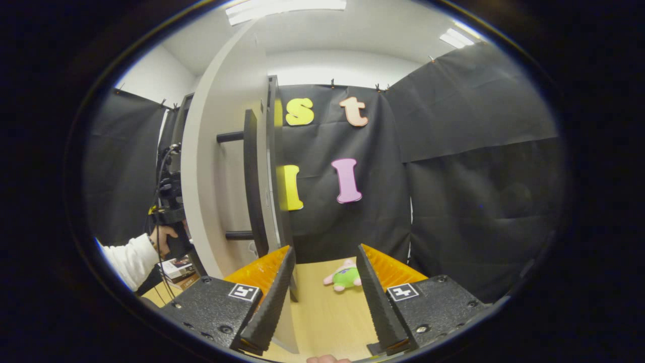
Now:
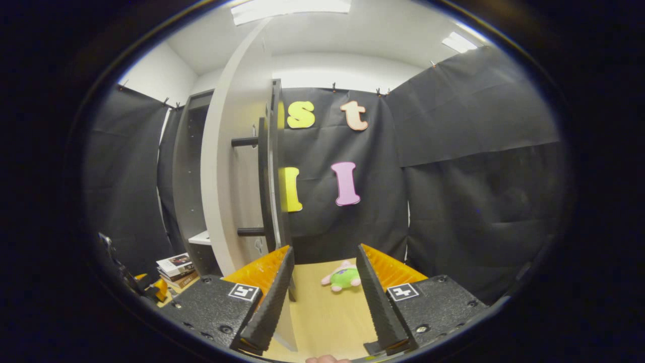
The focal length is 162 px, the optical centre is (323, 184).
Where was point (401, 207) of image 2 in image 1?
[403, 204]
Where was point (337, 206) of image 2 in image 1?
[338, 204]
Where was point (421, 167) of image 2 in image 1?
[423, 163]
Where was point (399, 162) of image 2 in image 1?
[401, 157]
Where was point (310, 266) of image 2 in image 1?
[312, 265]
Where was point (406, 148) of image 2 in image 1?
[408, 144]
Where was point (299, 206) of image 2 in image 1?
[300, 205]
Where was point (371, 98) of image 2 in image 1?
[371, 94]
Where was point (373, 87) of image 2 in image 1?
[372, 83]
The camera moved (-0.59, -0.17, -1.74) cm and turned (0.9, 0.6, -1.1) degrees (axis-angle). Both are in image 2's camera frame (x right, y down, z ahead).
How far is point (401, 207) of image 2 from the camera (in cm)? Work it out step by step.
In image 1: (403, 204)
Lens distortion: too large to triangulate
Estimated depth ≈ 105.4 cm
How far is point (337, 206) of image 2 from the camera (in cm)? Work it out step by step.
In image 1: (338, 204)
Lens distortion: small
With the camera's turn undone = (338, 204) rotated by (-0.9, -0.6, 1.1) degrees = (336, 207)
Parallax in x = 336 − 337 = -1 px, too small to triangulate
Estimated depth ≈ 104.4 cm
